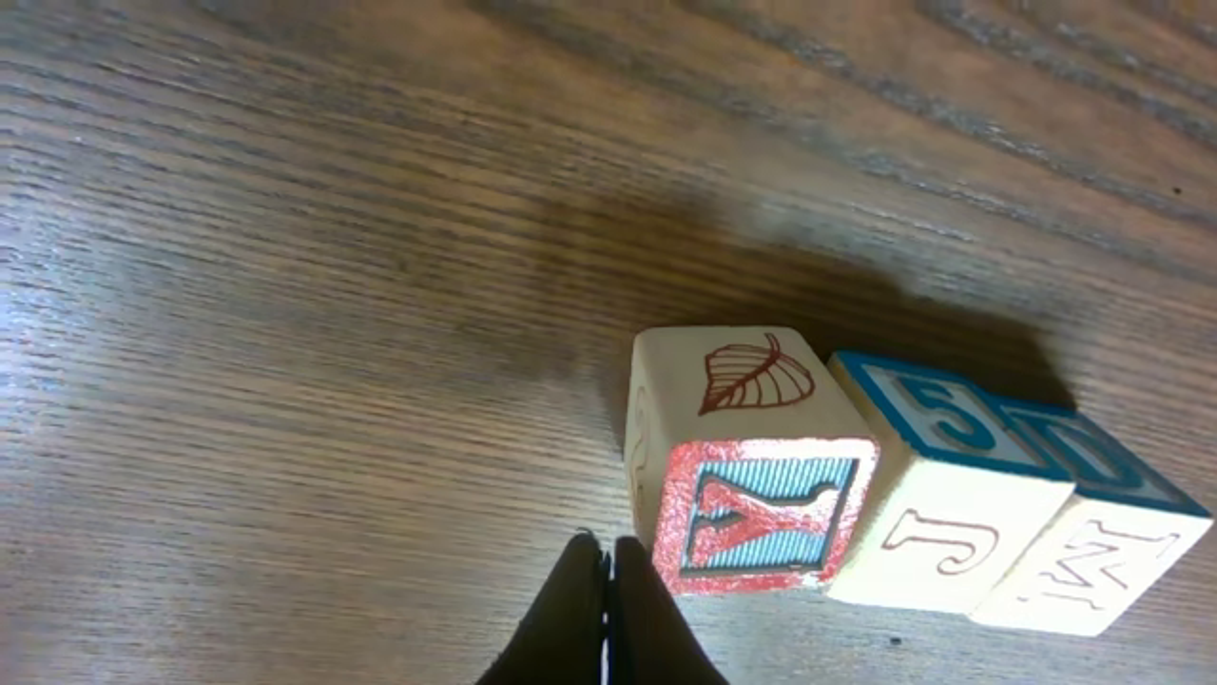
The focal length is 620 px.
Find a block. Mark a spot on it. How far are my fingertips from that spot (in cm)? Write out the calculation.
Where the fingertips would meet: at (601, 567), depth ~ 9.5 cm
Block: at (750, 444), depth ~ 8.2 cm
Ahead = object depth - fingertip depth = 8.2 - 9.5 = -1.3 cm
Right of the fingertips ~ 2.0 cm
Down from the fingertips ~ -2.1 cm
Distance = sqrt(ahead**2 + right**2 + down**2) = sqrt((-1.3)**2 + 2.0**2 + (-2.1)**2) = 3.2 cm
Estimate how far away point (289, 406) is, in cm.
10.4
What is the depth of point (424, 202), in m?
0.090
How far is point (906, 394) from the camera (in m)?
0.101
